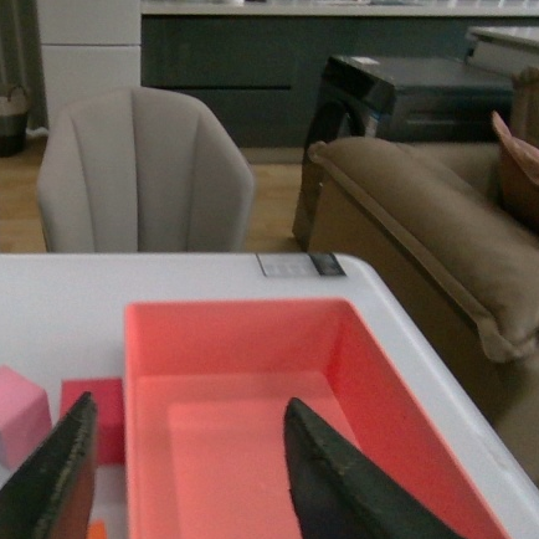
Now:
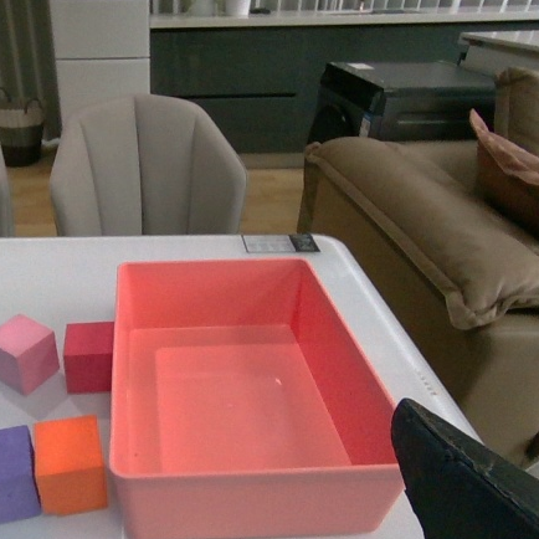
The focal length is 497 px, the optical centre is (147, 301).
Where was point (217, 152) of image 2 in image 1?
[224, 154]
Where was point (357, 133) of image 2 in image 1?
[363, 132]
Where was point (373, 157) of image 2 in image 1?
[385, 160]
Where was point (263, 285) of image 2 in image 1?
[297, 328]
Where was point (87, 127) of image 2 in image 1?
[80, 124]
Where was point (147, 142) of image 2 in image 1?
[146, 141]
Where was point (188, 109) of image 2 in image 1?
[190, 107]
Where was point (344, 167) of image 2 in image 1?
[353, 170]
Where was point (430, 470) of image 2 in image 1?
on the gripper
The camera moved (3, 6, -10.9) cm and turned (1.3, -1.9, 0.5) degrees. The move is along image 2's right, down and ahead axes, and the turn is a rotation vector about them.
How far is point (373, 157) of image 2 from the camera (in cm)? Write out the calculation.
Match in image 1: (385, 160)
Lens distortion: small
Corrected for the turn = (385, 160) rotated by (-1.3, 1.9, -0.5) degrees = (403, 168)
Disparity in x = 403 − 373 = 30 px
Pixels from centre = 403 − 147 = 256 px
Depth = (focal length × move right − pixels from centre × move ahead) / disparity = (497 × 3 − 256 × (-10.9)) / 30 = (1491 − (-2790.4)) / 30 = 4281.4 / 30 = 142.7 cm
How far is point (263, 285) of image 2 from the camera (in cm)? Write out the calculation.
Match in image 1: (297, 328)
Lens distortion: small
Corrected for the turn = (297, 328) rotated by (-1.3, 1.9, -0.5) degrees = (316, 338)
Disparity in x = 316 − 263 = 53 px
Pixels from centre = 316 − 147 = 169 px
Depth = (focal length × move right − pixels from centre × move ahead) / disparity = (497 × 3 − 169 × (-10.9)) / 53 = (1491 − (-1842.1)) / 53 = 3333.1 / 53 = 62.9 cm
